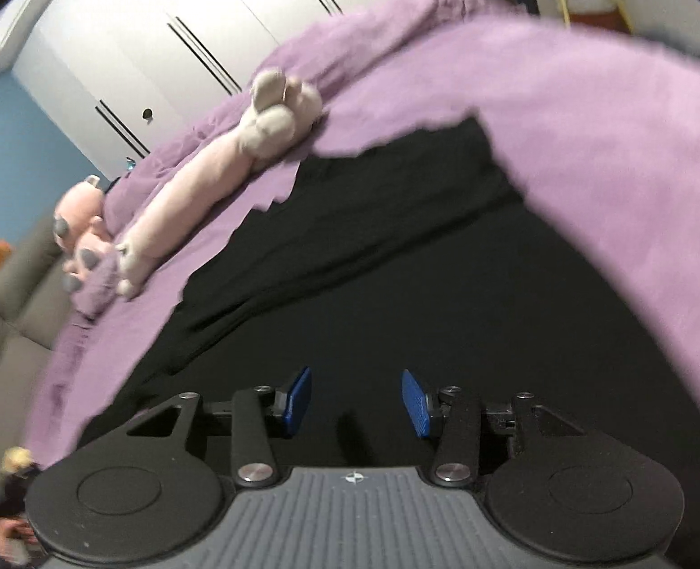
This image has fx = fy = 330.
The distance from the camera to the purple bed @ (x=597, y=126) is 7.6 inches.
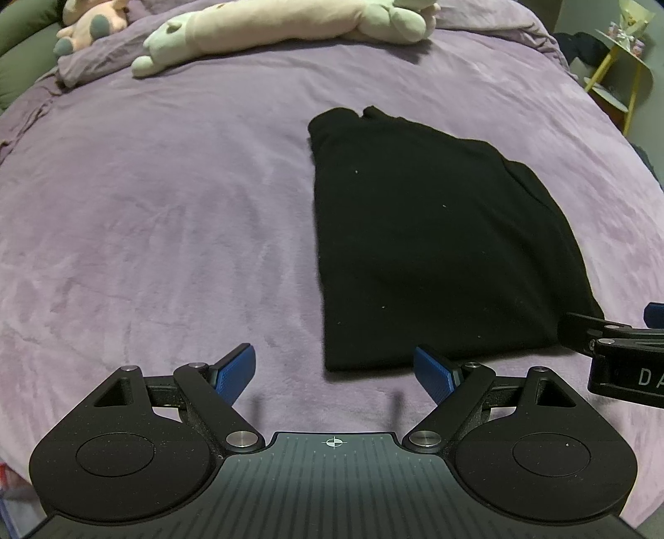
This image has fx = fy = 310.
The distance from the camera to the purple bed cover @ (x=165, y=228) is 10.4 inches.
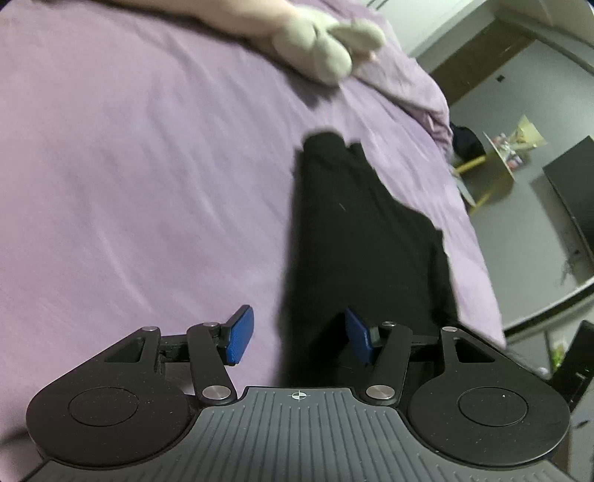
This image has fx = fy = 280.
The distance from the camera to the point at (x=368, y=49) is 13.8 inches.
